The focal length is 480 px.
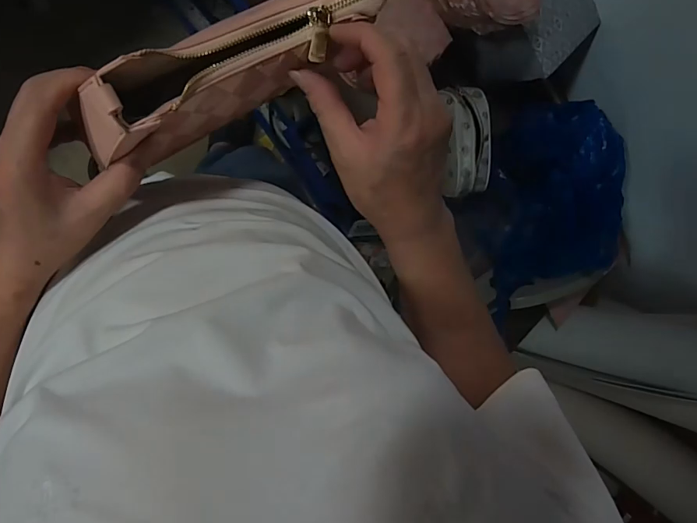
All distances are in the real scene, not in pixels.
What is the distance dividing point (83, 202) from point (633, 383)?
1.460 meters

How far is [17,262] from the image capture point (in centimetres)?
23.8

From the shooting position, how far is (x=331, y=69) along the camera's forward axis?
0.939 ft

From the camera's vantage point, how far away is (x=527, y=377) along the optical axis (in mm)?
332

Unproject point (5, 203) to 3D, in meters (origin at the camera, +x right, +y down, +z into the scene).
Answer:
(-0.191, -0.037, 0.219)

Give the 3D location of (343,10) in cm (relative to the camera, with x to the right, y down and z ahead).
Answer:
(0.4, -14.8, 25.7)

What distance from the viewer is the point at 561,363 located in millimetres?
1249

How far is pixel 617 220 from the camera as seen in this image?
3.014 ft

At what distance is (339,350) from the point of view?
230 millimetres

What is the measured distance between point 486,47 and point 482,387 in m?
0.744

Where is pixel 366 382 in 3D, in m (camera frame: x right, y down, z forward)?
(0.009, 0.055, 0.214)

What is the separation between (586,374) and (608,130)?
716 mm

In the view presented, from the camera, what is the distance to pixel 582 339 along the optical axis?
4.047 feet

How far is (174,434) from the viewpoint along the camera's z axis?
0.168 m

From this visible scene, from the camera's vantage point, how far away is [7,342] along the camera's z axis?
25.2 cm
